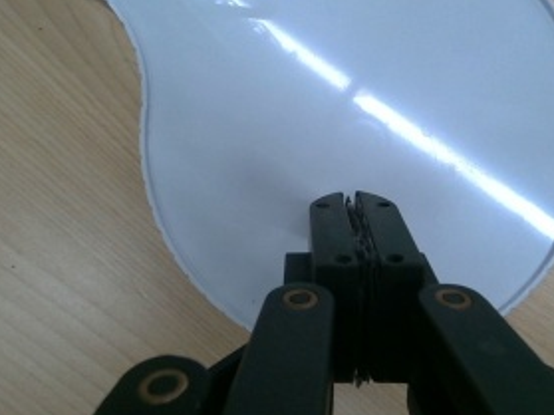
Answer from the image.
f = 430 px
Input: So is the surface at (98,273) further from the camera than 30 cm, would you say? Yes or no?
Output: no
Input: How far does the surface at (471,141) sit from the surface at (98,273)?
Output: 16.3 cm
Input: How much distance separates the camera from the surface at (471,141)?
Output: 15.8 cm
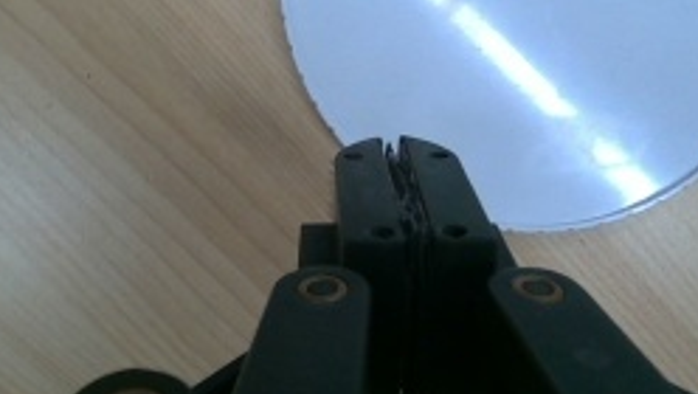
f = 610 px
Input: So is the surface at (676,251) further from the camera than 16 cm, would you say? Yes or no?
Output: yes
Input: How far does the surface at (378,159) sit from the surface at (676,251)?
Output: 14.9 cm
Input: How much distance separates the camera from the surface at (567,316)?
Output: 6.9 cm
